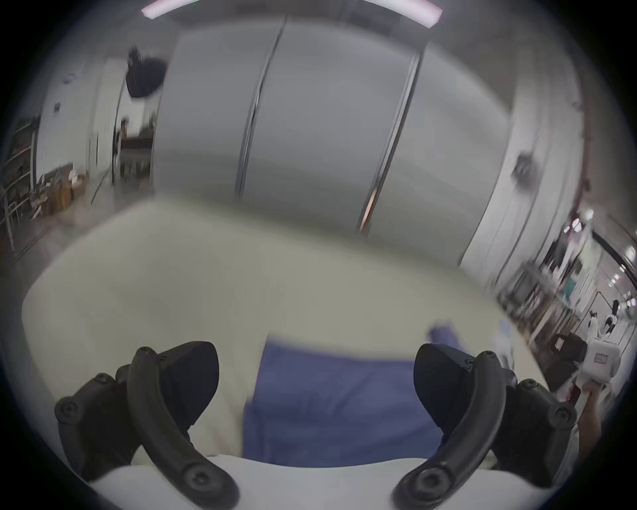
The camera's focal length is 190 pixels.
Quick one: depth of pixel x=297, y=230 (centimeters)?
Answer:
84.5 centimeters
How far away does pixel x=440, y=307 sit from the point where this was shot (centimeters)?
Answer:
64.0 centimeters
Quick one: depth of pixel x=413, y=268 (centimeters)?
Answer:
88.8 centimeters
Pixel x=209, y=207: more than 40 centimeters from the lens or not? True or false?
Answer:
true
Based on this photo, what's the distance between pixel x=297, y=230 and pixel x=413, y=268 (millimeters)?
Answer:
607 millimeters
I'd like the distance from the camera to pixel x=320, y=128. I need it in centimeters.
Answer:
112.4 centimeters
